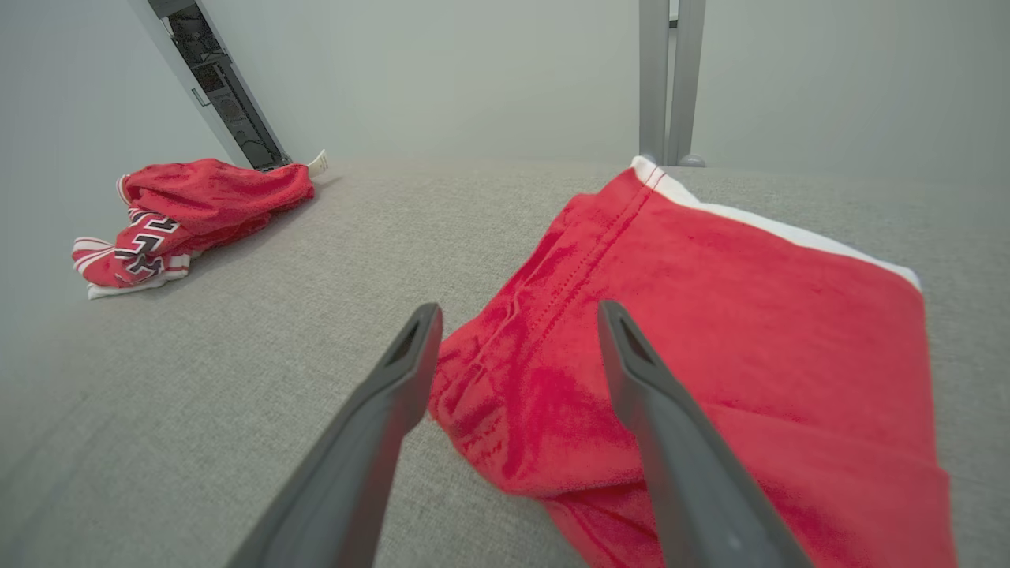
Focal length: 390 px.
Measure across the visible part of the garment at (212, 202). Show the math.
True size ≈ 24.1 cm
Endpoints: (73, 259), (304, 165)
Apparent size = sqrt((304 - 73)^2 + (259 - 165)^2) = 249 px
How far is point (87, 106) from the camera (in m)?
0.624
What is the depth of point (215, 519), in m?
0.168
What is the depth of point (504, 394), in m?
0.135
